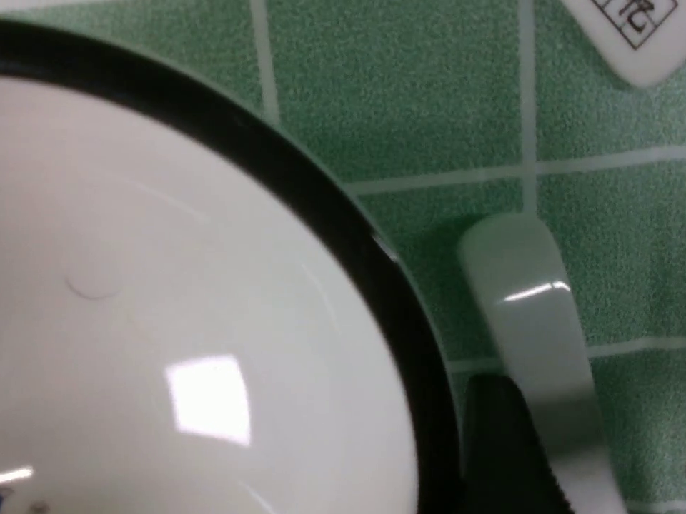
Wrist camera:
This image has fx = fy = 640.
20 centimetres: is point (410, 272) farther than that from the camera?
No.
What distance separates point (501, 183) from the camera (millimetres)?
I'd estimate 119 millimetres.
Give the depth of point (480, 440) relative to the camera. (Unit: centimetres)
Maybe 9.4 centimetres.
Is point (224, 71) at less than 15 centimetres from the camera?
Yes.
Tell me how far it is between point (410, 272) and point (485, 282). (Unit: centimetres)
1.4 centimetres
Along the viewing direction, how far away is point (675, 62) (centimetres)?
It's about 11.1 centimetres away.
